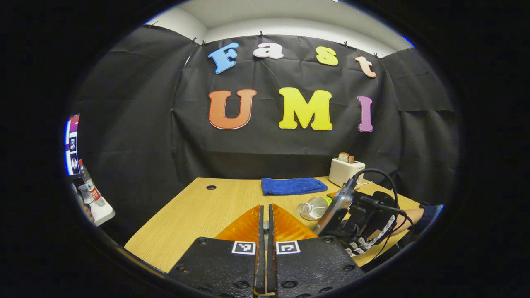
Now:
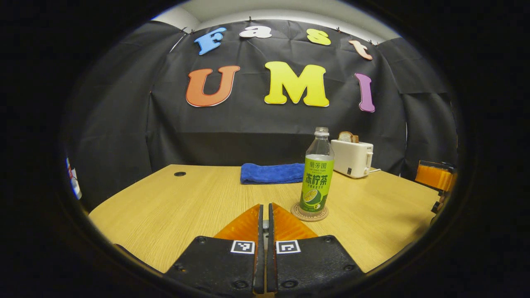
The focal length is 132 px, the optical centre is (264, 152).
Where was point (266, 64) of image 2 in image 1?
[280, 90]
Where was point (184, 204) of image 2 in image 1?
[227, 213]
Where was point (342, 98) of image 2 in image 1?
[344, 121]
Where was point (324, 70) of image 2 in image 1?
[330, 95]
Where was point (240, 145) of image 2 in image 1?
[259, 163]
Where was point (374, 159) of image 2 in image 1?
[368, 173]
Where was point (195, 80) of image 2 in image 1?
[216, 101]
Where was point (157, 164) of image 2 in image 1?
[184, 178]
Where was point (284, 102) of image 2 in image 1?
[295, 127]
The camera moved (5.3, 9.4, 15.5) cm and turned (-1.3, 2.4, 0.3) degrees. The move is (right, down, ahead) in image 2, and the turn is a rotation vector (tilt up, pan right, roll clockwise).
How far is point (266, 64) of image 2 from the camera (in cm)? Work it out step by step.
In image 1: (280, 90)
Lens distortion: too large to triangulate
Depth ≈ 58.4 cm
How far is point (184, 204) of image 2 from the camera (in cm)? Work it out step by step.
In image 1: (227, 213)
Lens distortion: too large to triangulate
Depth ≈ 26.4 cm
